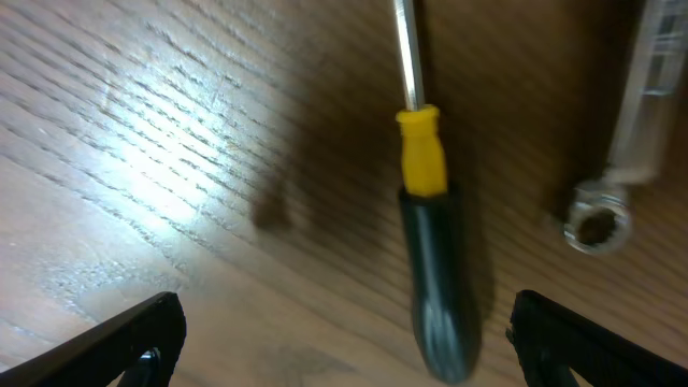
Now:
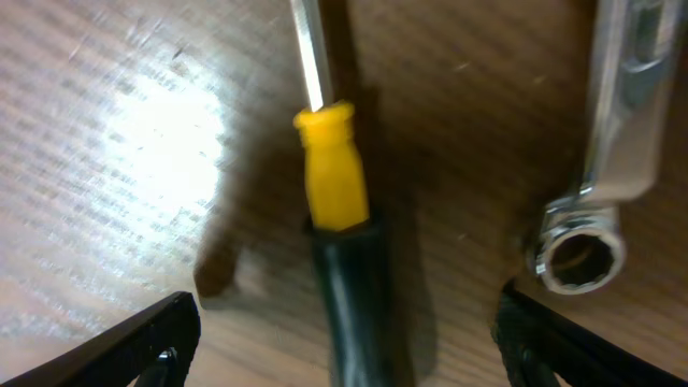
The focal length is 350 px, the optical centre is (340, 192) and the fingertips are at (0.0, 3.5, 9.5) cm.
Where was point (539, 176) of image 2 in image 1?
[569, 164]
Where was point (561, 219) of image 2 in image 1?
[586, 196]
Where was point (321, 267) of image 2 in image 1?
[410, 223]
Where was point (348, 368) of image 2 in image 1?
[429, 302]
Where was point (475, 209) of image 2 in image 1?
[520, 188]
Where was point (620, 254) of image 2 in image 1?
[627, 224]
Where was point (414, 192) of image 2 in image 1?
[476, 174]
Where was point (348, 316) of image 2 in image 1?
[432, 263]
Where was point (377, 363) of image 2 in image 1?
[451, 300]
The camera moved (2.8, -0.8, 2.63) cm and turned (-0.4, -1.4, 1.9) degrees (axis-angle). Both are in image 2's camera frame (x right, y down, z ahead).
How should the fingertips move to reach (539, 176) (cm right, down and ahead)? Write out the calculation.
Same point in image 1: (569, 164)
Lens distortion: too large to triangulate
Depth by eye ≈ 7.9 cm
Right of the camera = (x - centre x) * depth / focal length = (539 - 340) * 7.9 / 350 = 4.5 cm
Down from the camera = (y - centre y) * depth / focal length = (176 - 192) * 7.9 / 350 = -0.4 cm
From the fingertips = (right, down, depth) - fingertips = (4.5, -0.4, 7.9) - (0.0, 3.5, 9.5) = (4.5, -3.9, -1.6) cm
Between the fingers? no
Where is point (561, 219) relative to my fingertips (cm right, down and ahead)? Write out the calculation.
Same point in image 1: (586, 196)
Lens distortion: small
Corrected for the turn = (586, 196) rotated by (0.4, 1.4, -1.9) degrees = (599, 185)
Disparity in x = 599 - 561 = 38 px
Pixels from centre = 599 - 340 = 259 px
Depth = (focal length * move right - pixels from centre * move ahead) / disparity = (350 * 2.8 - 259 * 2.63) / 38 = (980 - 681.17) / 38 = 298.83 / 38 = 7.9 cm
Right of the camera = (x - centre x) * depth / focal length = (561 - 340) * 7.9 / 350 = 5.0 cm
Down from the camera = (y - centre y) * depth / focal length = (219 - 192) * 7.9 / 350 = 0.6 cm
From the fingertips = (right, down, depth) - fingertips = (5.0, 0.6, 7.9) - (0.0, 3.5, 9.5) = (5.0, -2.9, -1.6) cm
Between the fingers? no
